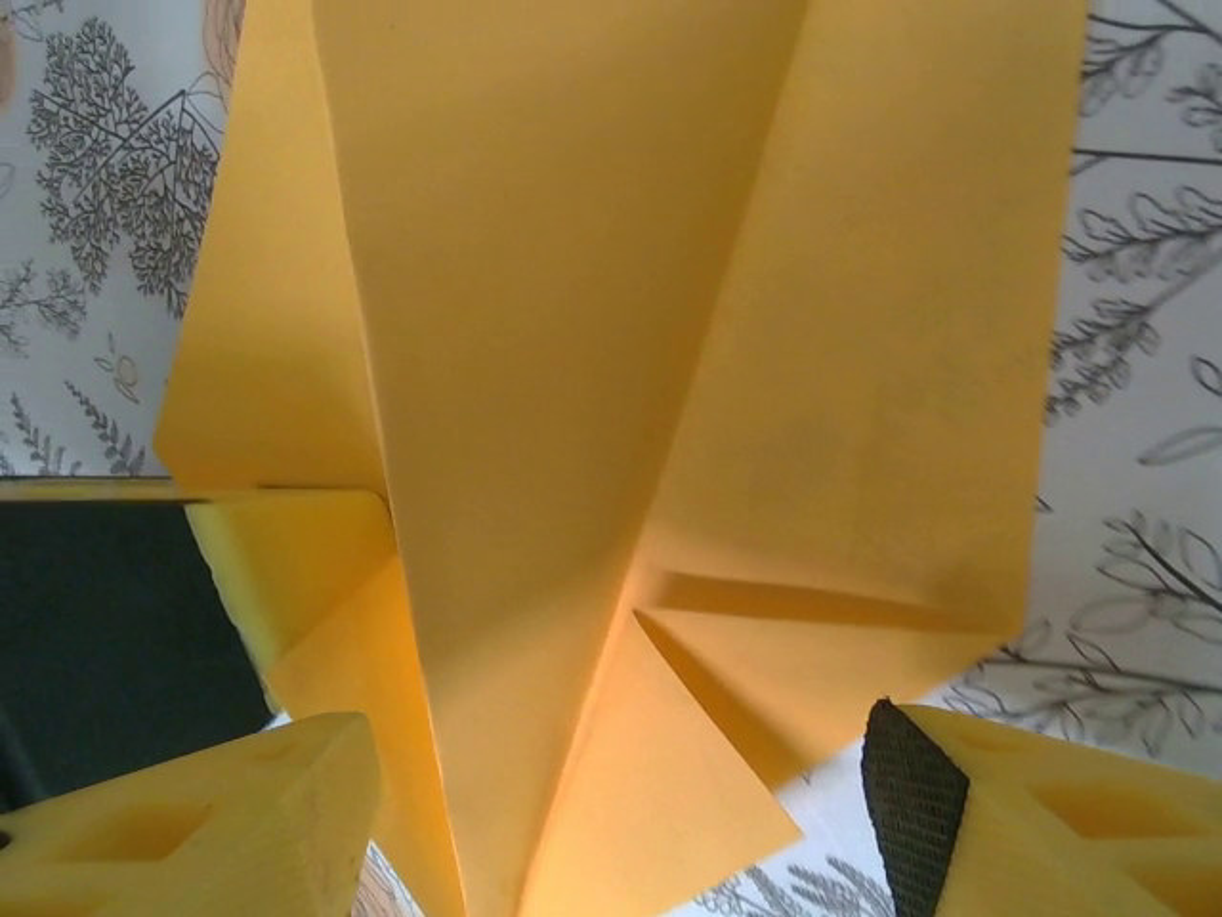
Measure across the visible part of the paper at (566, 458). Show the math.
Physical span: about 14.1 cm
Opposite edges: (165, 458), (1035, 458)
Span in pixels = 1035 - 165 = 870 px
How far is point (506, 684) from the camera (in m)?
0.123
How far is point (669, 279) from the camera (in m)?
0.112
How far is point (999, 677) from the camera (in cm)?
10.2
